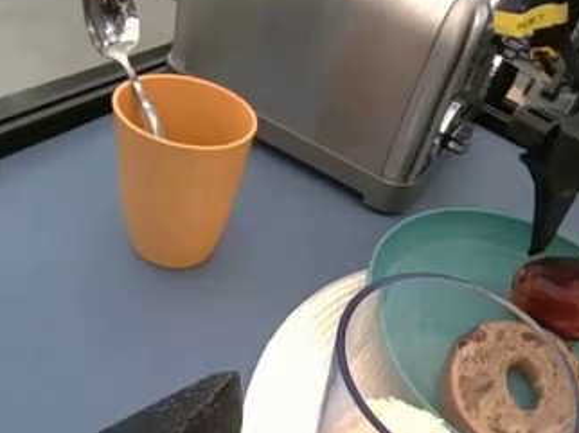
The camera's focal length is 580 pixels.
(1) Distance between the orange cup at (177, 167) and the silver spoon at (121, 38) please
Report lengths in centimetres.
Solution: 7.8 centimetres
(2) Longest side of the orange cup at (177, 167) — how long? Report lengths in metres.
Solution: 0.120 metres
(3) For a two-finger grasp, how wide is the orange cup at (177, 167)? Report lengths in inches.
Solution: 2.8 inches
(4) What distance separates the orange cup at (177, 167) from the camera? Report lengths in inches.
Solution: 12.7 inches
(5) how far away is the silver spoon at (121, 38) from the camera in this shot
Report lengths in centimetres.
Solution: 32.0 centimetres
